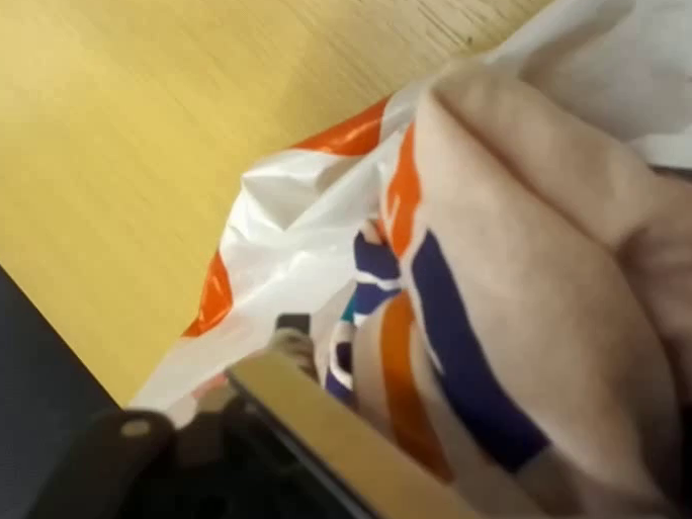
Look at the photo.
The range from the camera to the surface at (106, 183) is 0.46 m.
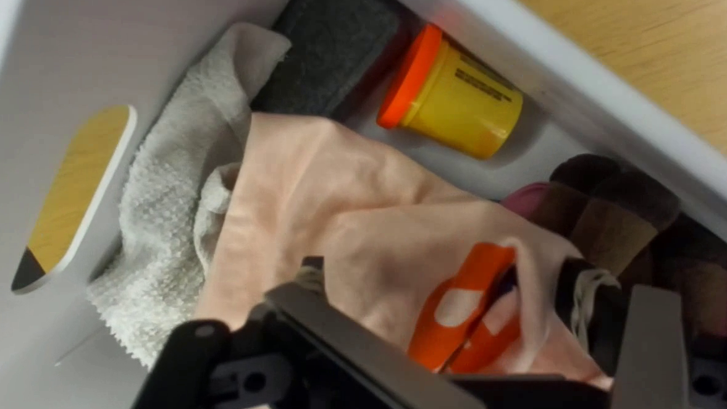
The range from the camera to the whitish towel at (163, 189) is 0.20 m.
